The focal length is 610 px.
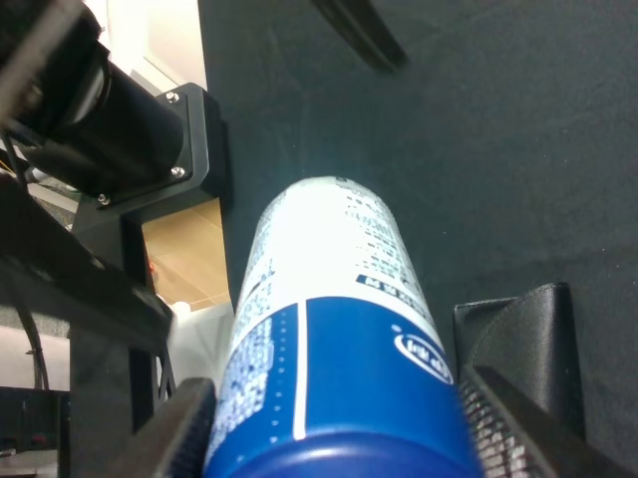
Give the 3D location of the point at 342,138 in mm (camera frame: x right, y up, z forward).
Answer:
(16, 77, 464)

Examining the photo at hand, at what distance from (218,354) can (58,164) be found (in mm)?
180

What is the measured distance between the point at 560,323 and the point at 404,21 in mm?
258

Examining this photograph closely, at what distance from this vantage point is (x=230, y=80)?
524mm

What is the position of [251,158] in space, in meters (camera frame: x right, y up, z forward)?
(-0.056, 0.066, 0.493)

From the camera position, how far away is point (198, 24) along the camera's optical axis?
571mm

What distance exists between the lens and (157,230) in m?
0.514

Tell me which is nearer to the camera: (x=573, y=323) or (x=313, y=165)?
(x=573, y=323)

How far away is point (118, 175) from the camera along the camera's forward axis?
43.4 cm

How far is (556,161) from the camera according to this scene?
0.396 meters

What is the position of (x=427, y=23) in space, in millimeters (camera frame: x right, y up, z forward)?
(80, 163, 460)

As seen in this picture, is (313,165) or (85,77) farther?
(313,165)

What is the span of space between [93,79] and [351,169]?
187 millimetres

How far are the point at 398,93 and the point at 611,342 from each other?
8.86 inches

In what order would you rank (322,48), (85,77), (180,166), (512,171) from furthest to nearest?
(322,48)
(180,166)
(512,171)
(85,77)

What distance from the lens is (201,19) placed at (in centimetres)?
56.1

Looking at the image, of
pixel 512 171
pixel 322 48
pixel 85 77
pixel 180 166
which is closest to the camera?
pixel 85 77

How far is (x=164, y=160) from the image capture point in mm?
439

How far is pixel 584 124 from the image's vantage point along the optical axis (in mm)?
395

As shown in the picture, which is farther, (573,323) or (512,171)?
(512,171)

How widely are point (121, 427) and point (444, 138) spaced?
309 millimetres

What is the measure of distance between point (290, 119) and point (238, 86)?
0.214 ft

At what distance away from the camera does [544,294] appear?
34.6 centimetres
